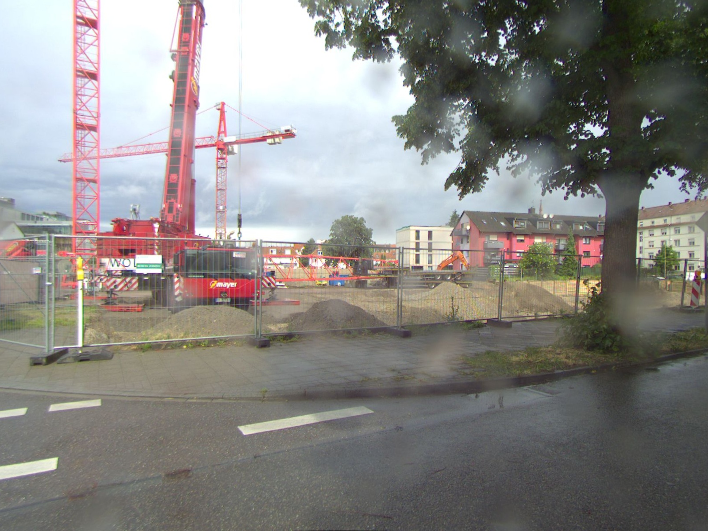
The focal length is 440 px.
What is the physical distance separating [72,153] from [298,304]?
29.9m

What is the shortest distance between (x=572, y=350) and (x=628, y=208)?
289 cm

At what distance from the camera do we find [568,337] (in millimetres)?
8673

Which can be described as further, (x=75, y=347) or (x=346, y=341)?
(x=346, y=341)

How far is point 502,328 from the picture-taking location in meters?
11.3

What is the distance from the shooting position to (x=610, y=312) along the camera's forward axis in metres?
8.59

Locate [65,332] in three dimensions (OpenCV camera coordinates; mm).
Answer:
(-6219, 1396, 9257)

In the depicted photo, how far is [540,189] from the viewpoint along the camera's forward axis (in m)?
9.67

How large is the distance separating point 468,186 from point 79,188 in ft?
123

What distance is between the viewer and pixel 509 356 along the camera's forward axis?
25.5 ft

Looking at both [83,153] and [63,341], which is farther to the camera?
[83,153]

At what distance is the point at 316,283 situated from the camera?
43515mm

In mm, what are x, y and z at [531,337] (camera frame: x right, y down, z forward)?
(4075, 1587, 10086)

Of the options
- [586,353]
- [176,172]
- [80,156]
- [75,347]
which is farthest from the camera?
[80,156]

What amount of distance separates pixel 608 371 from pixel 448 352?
2911 millimetres

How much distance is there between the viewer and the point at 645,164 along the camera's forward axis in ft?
28.9

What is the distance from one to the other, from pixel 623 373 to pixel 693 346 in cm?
261

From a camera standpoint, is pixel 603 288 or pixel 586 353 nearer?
pixel 586 353

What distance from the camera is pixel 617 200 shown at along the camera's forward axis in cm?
858

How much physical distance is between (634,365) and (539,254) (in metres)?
65.1

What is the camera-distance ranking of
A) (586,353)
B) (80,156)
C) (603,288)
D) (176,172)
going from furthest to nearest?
(80,156)
(176,172)
(603,288)
(586,353)

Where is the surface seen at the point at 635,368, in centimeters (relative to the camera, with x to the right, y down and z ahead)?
(517, 182, 811)

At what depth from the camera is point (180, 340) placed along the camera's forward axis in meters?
8.10
